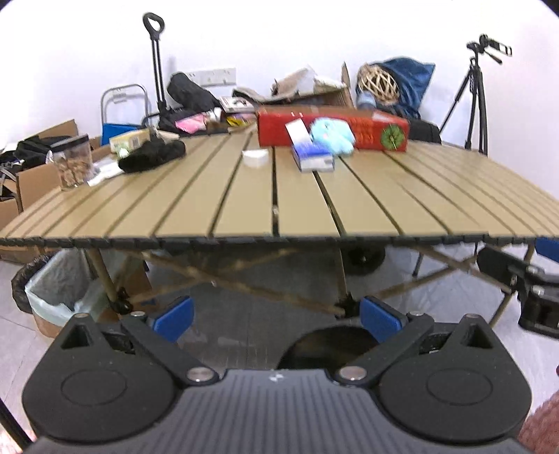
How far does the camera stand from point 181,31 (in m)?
0.931

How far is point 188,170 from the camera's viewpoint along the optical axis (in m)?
0.403

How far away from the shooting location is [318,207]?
278 millimetres

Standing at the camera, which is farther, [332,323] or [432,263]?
[432,263]

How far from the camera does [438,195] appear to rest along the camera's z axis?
1.047 feet

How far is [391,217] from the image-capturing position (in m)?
0.260

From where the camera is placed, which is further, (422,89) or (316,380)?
(422,89)

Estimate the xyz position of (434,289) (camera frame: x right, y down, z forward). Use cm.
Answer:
(58.8, 20.7, 83.9)

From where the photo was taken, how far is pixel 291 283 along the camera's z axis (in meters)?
0.905

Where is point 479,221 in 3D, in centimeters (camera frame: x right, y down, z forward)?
(25.0, -1.6, 25.2)

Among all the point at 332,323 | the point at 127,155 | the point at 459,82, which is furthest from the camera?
the point at 459,82

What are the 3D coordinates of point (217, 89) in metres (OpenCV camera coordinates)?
(-0.294, -0.707, 1.116)

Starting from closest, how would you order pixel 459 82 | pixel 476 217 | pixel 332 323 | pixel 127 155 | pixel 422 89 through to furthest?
pixel 476 217 → pixel 127 155 → pixel 332 323 → pixel 422 89 → pixel 459 82

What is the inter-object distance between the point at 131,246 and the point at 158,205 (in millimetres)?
78

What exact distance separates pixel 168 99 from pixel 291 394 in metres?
1.352

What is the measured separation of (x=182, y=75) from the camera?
101.7 cm

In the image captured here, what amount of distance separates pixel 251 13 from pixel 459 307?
5.052ft

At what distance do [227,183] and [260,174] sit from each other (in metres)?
0.055

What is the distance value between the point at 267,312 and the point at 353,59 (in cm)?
120.3

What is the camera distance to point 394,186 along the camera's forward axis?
0.337m

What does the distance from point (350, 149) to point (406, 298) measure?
1.999 feet

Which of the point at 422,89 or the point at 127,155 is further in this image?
the point at 422,89

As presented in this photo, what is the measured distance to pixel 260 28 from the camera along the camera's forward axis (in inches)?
37.59
